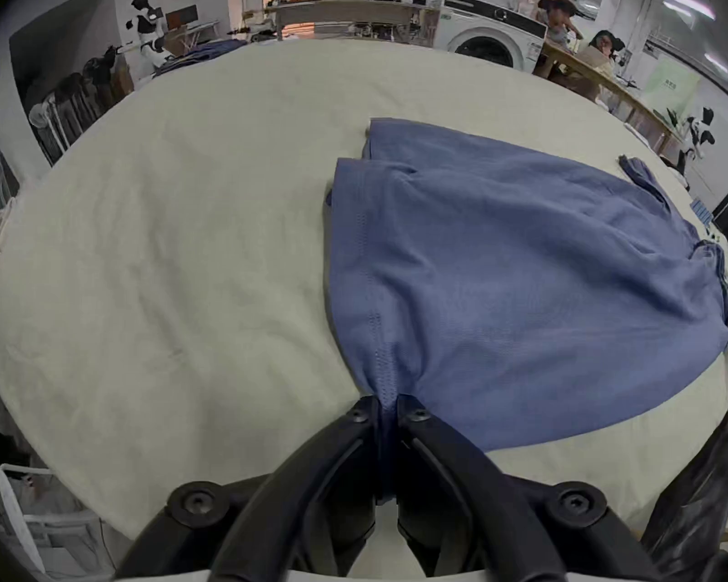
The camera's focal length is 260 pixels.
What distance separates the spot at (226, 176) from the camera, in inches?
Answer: 6.8in
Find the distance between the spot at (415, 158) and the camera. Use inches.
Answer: 7.6in
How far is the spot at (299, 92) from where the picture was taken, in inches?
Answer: 10.1in
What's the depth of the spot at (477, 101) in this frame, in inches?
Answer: 11.1in
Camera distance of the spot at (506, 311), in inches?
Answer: 6.1in
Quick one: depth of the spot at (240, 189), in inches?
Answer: 6.5in
